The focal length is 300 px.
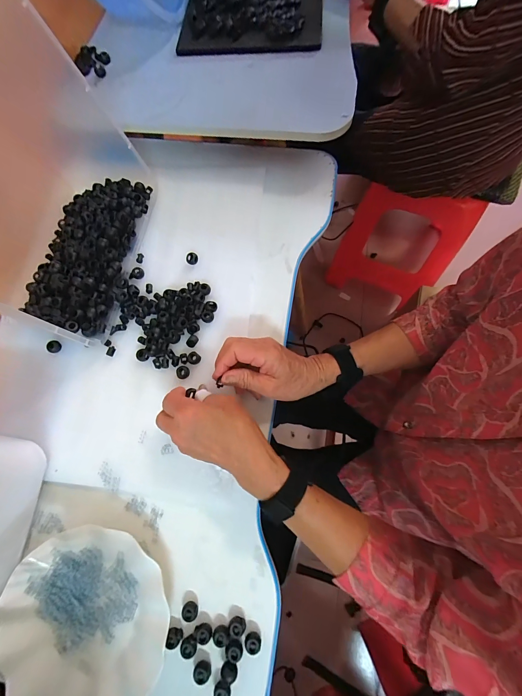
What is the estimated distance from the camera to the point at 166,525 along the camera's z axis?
1.194 feet

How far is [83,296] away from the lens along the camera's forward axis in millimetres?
415

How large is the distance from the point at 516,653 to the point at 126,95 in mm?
869

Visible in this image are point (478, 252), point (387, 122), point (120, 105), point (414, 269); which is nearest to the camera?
point (120, 105)

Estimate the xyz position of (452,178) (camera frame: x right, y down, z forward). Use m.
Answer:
(0.390, -0.346, 0.603)

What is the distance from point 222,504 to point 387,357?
10.88 inches

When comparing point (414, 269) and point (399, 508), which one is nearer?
point (399, 508)

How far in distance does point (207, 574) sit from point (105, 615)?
12.0cm

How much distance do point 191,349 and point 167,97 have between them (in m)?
0.518

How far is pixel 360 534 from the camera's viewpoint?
0.888 ft

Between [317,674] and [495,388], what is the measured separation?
3.350ft

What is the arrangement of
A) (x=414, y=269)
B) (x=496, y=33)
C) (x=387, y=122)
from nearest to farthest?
(x=496, y=33)
(x=387, y=122)
(x=414, y=269)

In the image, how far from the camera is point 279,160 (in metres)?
0.530

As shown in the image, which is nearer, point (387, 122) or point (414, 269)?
point (387, 122)

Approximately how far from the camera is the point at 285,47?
0.507 metres

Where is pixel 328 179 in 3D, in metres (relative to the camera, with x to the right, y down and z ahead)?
(0.114, -0.284, 0.499)

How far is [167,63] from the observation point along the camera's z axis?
0.537 m

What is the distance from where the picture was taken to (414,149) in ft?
1.999

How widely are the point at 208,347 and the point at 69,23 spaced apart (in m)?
0.639

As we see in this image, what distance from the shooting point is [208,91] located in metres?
0.564

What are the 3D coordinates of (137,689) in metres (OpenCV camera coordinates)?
(-0.128, 0.354, 0.308)

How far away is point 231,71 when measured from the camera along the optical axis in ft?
1.760

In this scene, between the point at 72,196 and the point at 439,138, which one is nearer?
the point at 72,196
